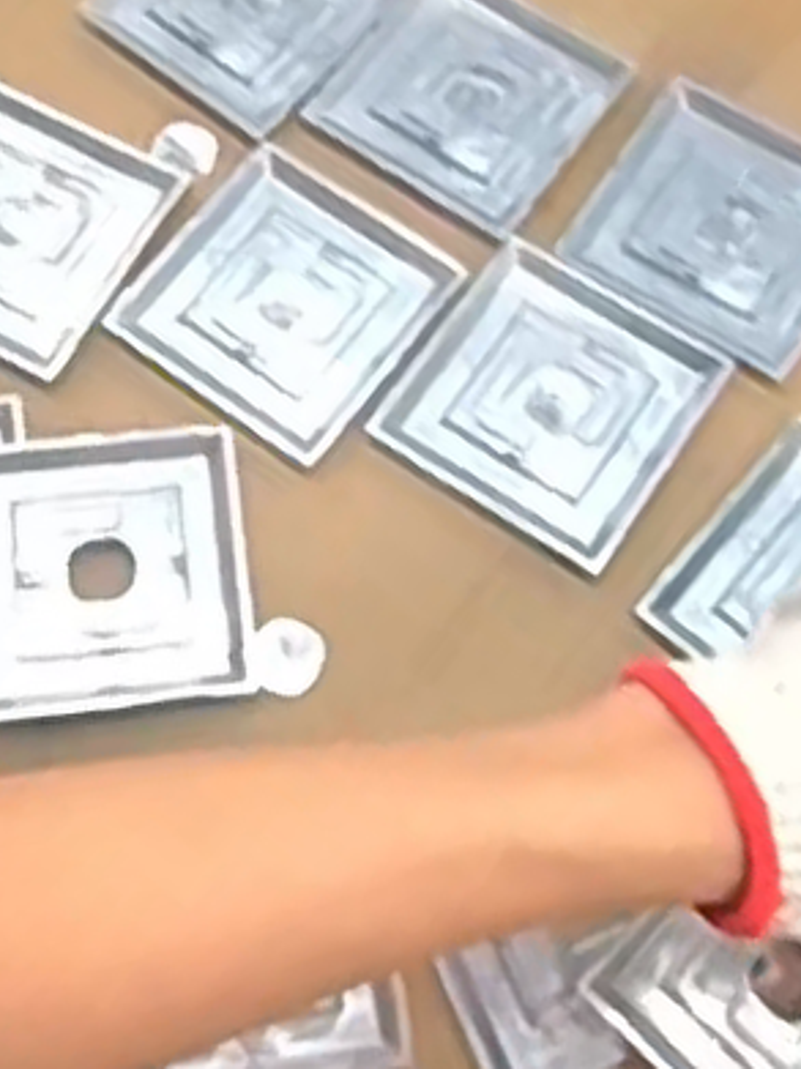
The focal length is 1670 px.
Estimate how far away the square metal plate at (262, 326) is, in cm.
58.0
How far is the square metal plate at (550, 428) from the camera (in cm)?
56.5
